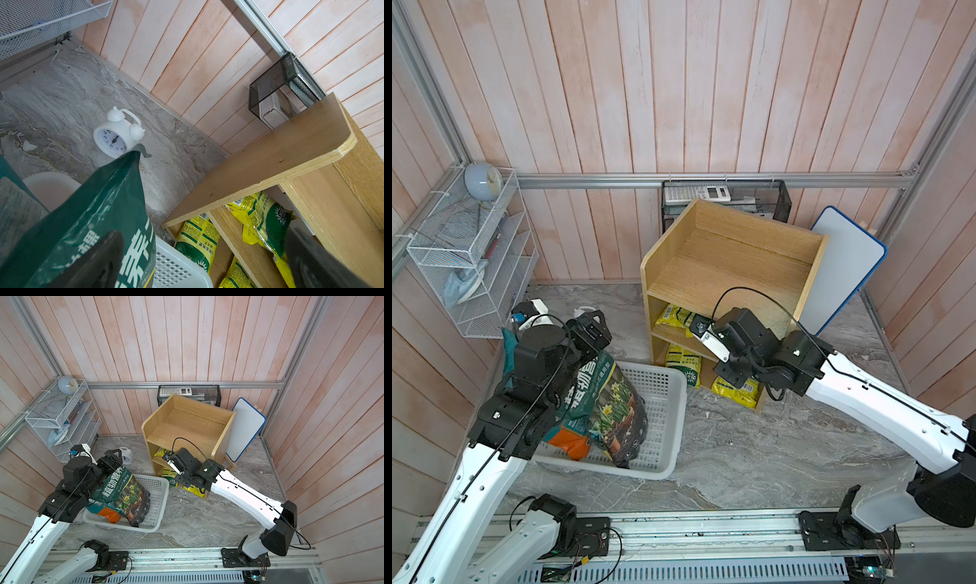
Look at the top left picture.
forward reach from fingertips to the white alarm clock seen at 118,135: 27.2 cm
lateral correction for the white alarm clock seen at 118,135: Left
